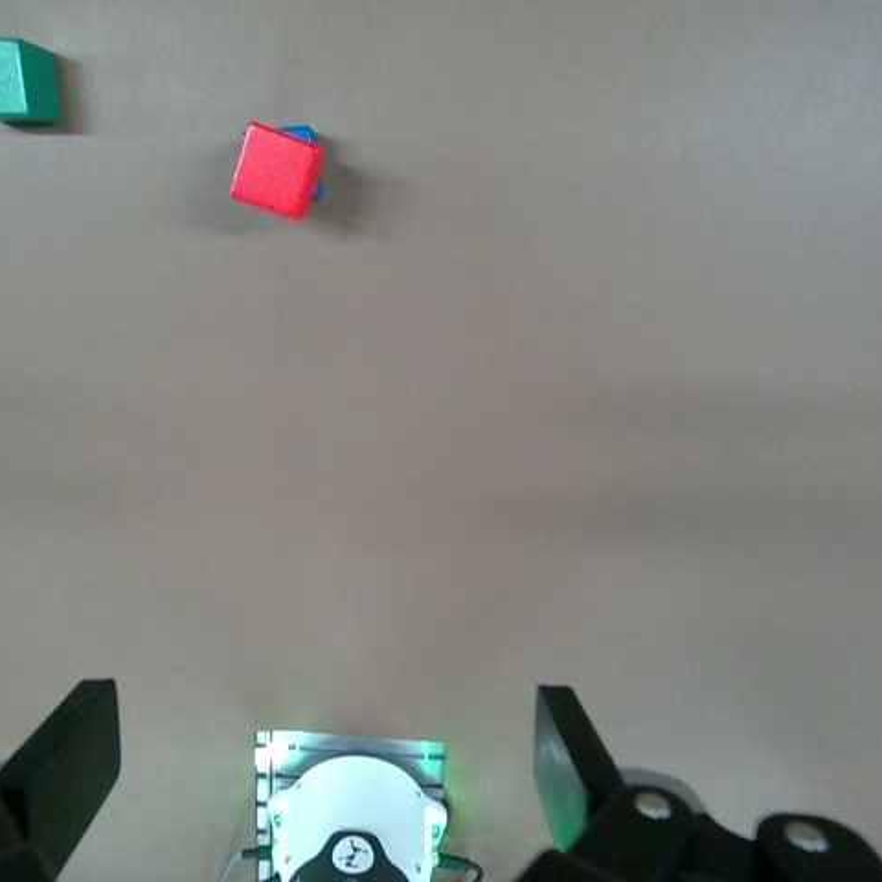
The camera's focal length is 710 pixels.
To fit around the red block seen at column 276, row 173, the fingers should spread 51 millimeters.
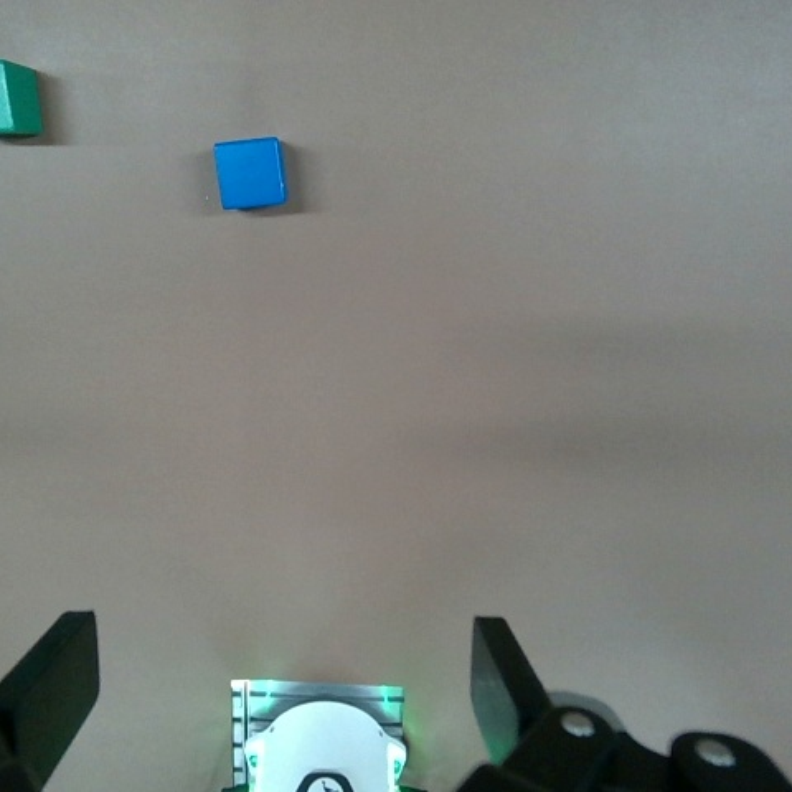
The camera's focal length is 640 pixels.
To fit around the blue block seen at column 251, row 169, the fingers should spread 52 millimeters.
